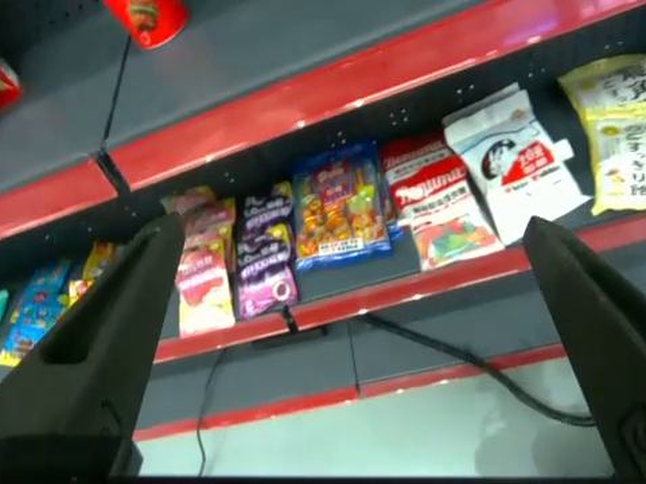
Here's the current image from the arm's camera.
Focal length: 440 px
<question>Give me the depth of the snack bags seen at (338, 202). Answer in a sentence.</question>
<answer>The range from the camera to the snack bags seen at (338, 202) is 0.768m.</answer>
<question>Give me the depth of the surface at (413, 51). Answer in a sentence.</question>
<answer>The range from the camera to the surface at (413, 51) is 0.348m.</answer>
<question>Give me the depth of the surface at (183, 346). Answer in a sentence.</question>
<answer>The range from the camera to the surface at (183, 346) is 0.803m.</answer>
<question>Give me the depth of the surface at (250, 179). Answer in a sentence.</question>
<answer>The range from the camera to the surface at (250, 179) is 0.882m.</answer>
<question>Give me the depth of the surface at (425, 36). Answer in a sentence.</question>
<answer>The range from the camera to the surface at (425, 36) is 0.341m.</answer>
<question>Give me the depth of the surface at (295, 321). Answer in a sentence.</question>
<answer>The range from the camera to the surface at (295, 321) is 0.753m.</answer>
